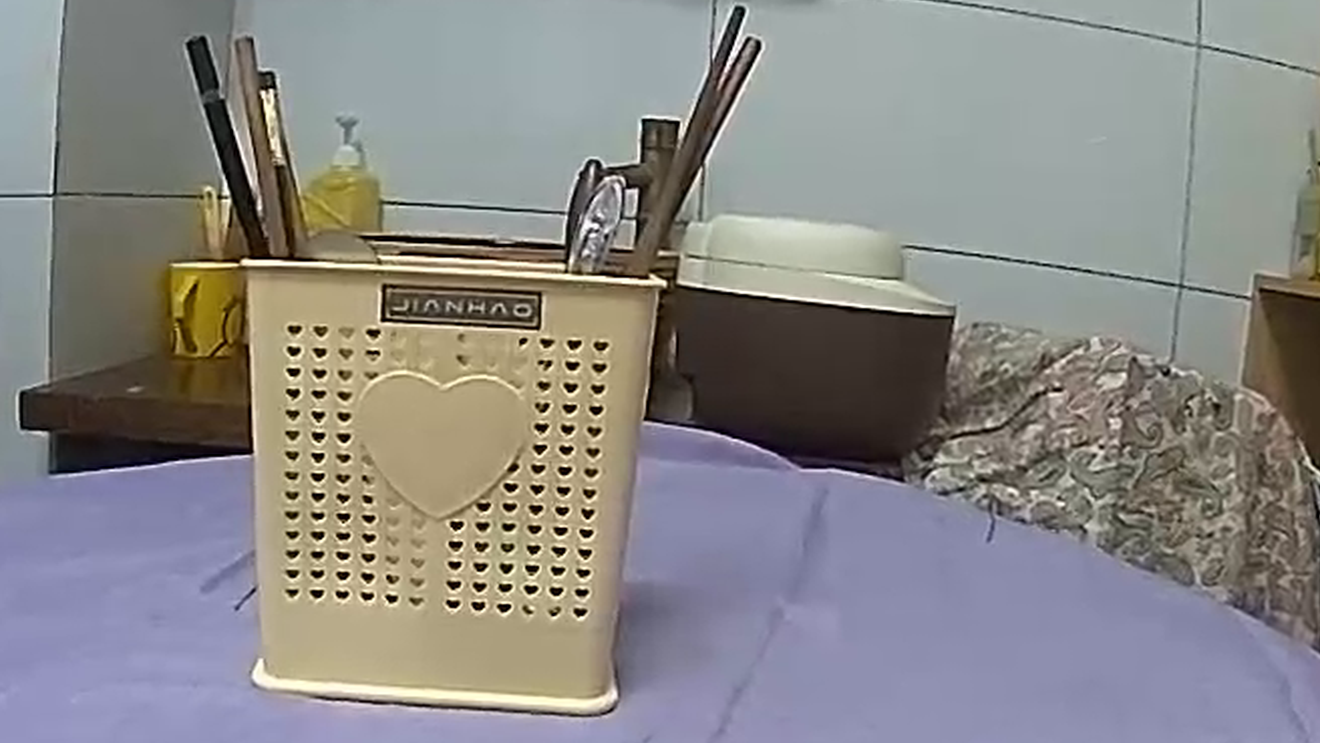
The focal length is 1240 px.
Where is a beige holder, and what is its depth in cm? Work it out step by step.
Location: (445, 423)
Edge pixels: (257, 469), (630, 494)
Apparent span = sqrt((630 - 257)^2 + (494 - 469)^2) = 374 px
Physical span ≈ 12.9 cm
Depth = focal length * physical span / apparent span = 1240 * 12.9 / 374 = 42.8 cm
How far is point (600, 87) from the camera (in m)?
1.389
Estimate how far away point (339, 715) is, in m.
0.428
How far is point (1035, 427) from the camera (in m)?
0.962
